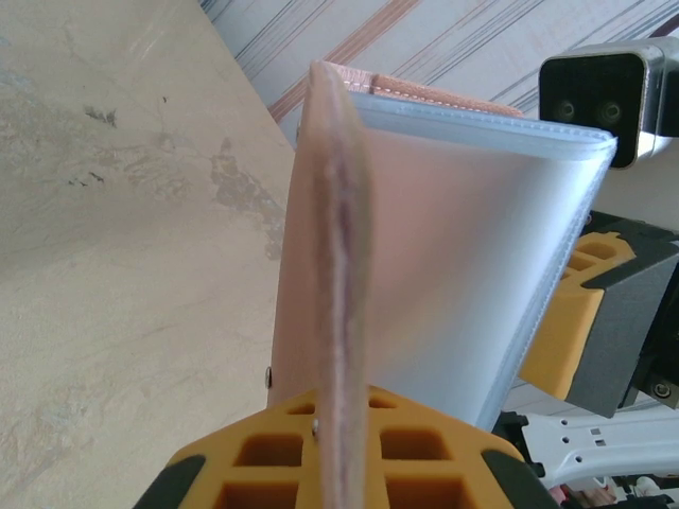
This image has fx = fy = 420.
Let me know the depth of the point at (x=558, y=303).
0.116 meters
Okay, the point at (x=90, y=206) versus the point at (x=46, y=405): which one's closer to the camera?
the point at (x=46, y=405)
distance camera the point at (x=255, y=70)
0.724 meters
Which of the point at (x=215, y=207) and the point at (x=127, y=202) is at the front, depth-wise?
the point at (x=127, y=202)
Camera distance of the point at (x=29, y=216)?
0.287 meters
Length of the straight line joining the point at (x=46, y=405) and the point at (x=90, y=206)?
0.157 meters
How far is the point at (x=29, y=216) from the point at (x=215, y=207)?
0.186 meters
